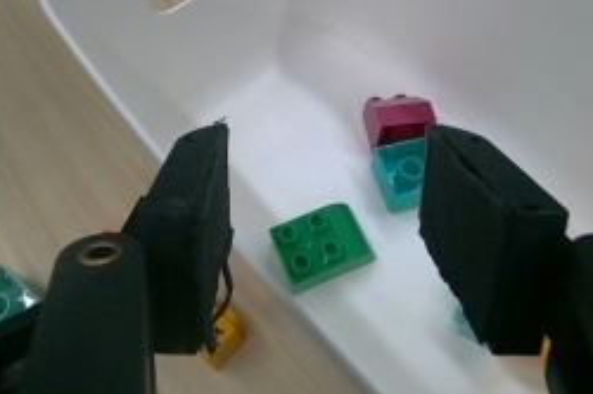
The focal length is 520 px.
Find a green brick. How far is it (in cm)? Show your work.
Position in the image: (323, 245)
Endpoints: (283, 261), (359, 227)
Size in pixels = √((359 − 283)² + (261 − 227)²) = 83 px
True size ≈ 4.3 cm
Depth = focal length × true size / size in pixels = 520 × 4.3 / 83 = 26.9 cm
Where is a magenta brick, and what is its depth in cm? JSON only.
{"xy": [399, 122], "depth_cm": 28.2}
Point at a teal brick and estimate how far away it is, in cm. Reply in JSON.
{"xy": [399, 172], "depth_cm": 27.4}
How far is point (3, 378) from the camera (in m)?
0.06
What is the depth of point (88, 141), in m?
0.33
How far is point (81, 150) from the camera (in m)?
0.32
